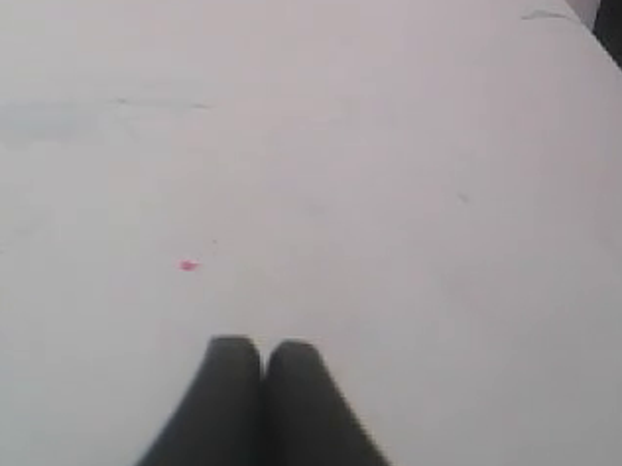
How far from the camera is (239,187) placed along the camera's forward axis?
1.467 ft

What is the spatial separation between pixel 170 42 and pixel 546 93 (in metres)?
0.21

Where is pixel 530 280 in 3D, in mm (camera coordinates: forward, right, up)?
(399, 88, -18)

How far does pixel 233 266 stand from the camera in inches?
15.69

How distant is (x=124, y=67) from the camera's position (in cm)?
53.1

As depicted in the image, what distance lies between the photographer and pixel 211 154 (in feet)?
1.54

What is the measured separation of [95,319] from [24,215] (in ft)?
0.25

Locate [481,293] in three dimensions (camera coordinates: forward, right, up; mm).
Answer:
(391, 67, -24)

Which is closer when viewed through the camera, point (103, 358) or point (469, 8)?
point (103, 358)

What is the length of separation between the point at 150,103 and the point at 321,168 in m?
0.11

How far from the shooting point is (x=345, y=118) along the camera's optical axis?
0.49 metres

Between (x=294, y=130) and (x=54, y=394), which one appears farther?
(x=294, y=130)

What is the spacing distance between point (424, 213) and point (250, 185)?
0.08 meters

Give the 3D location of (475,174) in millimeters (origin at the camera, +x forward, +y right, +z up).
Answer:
(458, 77, 28)

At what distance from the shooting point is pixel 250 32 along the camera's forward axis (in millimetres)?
570

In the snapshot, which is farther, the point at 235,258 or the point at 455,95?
the point at 455,95

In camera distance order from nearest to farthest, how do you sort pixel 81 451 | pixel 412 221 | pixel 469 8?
pixel 81 451 → pixel 412 221 → pixel 469 8

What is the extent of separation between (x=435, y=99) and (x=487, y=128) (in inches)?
1.40

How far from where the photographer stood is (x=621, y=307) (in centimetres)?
38.9

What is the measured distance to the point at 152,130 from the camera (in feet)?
1.59

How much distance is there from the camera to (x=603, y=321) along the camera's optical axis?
1.255 feet

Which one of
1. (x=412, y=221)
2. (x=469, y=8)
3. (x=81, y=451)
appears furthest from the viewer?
(x=469, y=8)

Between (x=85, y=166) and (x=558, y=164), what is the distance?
0.23 metres
